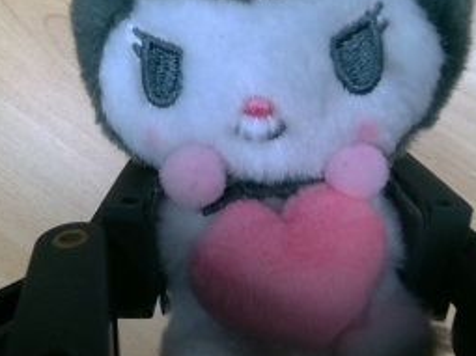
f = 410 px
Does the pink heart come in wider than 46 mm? no
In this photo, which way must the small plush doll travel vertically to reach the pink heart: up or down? down
